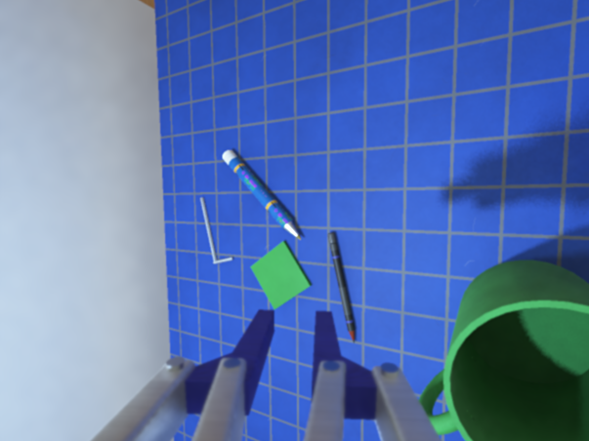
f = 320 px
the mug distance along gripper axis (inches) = 4
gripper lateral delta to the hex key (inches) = 5 left
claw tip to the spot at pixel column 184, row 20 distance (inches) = 15
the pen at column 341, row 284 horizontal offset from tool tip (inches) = 1 right
